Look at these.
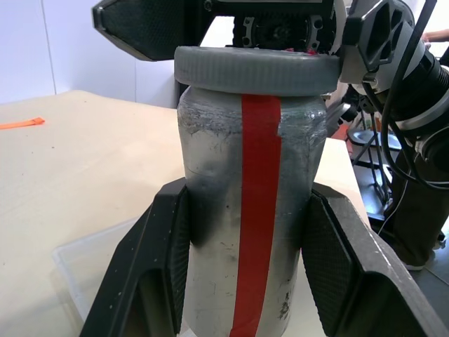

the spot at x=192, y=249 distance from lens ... 9.2 centimeters
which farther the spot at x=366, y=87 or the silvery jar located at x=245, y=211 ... the spot at x=366, y=87
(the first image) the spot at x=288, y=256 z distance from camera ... 8.5 centimeters
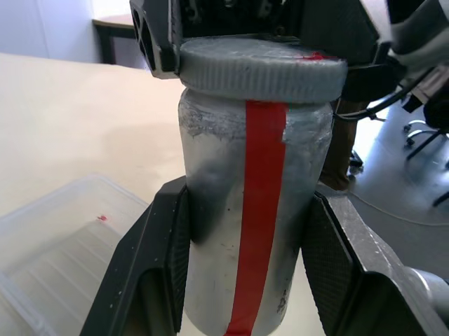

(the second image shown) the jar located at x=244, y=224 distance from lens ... 7.3 centimeters
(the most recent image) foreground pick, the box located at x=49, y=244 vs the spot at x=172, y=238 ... the spot at x=172, y=238
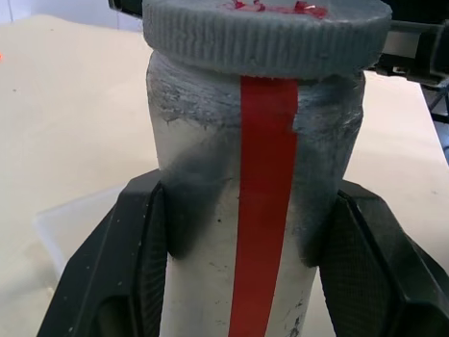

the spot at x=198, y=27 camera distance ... 5.9 centimeters
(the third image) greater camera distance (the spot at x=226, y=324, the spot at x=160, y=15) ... the spot at x=226, y=324
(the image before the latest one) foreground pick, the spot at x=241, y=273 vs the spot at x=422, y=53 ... the spot at x=241, y=273
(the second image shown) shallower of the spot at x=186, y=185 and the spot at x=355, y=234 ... the spot at x=355, y=234
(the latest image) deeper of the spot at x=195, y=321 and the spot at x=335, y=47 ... the spot at x=195, y=321
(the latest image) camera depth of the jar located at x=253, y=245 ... 7.6 centimeters
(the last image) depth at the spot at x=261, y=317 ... 8.6 centimeters
